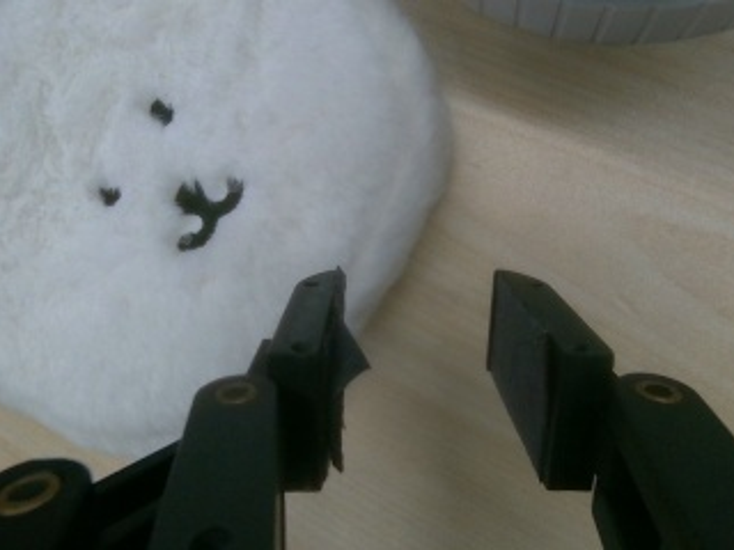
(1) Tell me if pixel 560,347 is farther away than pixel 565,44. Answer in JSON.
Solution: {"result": false}
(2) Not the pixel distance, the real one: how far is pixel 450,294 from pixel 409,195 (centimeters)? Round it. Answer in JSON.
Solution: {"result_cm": 3}
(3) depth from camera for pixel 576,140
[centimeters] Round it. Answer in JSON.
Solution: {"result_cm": 13}
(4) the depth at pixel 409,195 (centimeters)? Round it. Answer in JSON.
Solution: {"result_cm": 13}
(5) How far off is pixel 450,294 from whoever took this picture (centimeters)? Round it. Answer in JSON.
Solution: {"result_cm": 14}
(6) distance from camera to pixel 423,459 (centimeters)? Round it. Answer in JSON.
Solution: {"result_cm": 14}
